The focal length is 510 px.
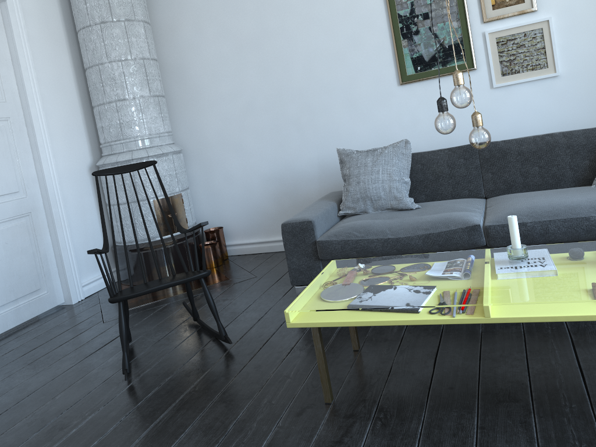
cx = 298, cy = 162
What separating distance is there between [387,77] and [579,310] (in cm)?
265

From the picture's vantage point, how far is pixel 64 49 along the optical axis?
14.1 feet

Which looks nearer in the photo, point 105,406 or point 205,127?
point 105,406

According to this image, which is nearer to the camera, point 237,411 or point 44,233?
point 237,411

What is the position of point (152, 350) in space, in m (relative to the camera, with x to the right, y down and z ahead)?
(-0.79, 1.02, 2.78)

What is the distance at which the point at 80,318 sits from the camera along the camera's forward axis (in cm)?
359

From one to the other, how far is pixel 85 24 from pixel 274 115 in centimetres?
168

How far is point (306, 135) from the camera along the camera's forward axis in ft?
14.0

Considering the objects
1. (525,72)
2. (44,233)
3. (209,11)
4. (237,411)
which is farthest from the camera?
(209,11)

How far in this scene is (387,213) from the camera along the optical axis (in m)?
3.31

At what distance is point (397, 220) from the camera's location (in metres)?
3.11

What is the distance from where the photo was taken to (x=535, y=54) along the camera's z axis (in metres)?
3.57

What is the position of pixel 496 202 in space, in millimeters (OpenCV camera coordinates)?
(1224, 249, 3155)

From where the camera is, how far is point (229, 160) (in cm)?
454

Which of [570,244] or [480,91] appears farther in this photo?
[570,244]

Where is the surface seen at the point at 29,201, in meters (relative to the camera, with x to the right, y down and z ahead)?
(-2.01, 0.29, 3.84)

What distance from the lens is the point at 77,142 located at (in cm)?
428

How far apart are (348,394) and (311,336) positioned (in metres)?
0.62

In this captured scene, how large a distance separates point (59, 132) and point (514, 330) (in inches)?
140

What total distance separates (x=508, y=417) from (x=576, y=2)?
2.86 m

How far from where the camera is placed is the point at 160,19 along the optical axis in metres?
4.59

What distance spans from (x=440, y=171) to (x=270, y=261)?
1575 mm

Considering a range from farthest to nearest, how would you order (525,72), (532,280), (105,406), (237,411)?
(532,280)
(525,72)
(105,406)
(237,411)
